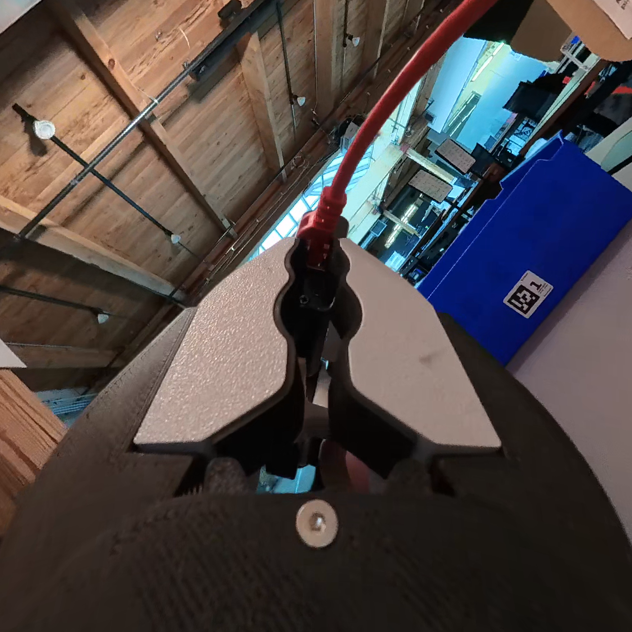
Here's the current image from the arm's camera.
The spot at pixel 179,6 has a depth from the camera of 2567 millimetres.
The distance from the camera to the spot at pixel 308,383 is 171 millimetres.
The range from the camera to the spot at pixel 122,5 is 2256 millimetres.
The spot at pixel 264,455 is at a depth of 77 millimetres.
The scene depth at the spot at pixel 626,461 is 190 millimetres.
The distance between the lens and the spot at pixel 513,160 is 4310 millimetres.
From where the picture was taken, the spot at pixel 549,277 is about 356 millimetres away.
